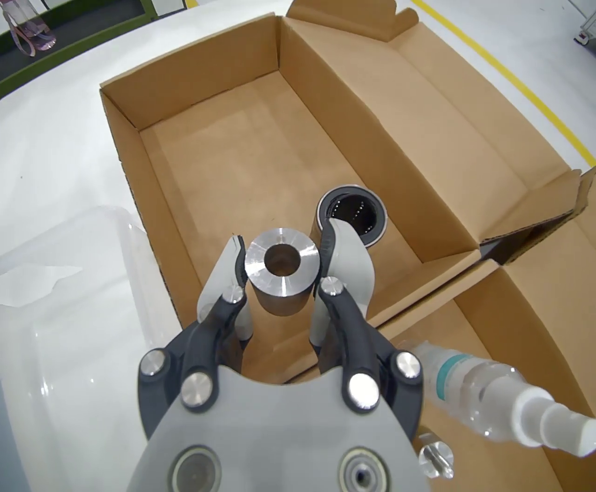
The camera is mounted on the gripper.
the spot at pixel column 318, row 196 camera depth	241 millimetres
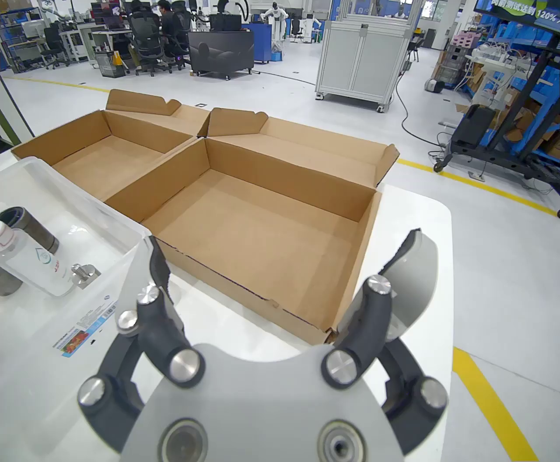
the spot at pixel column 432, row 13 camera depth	4539 millimetres
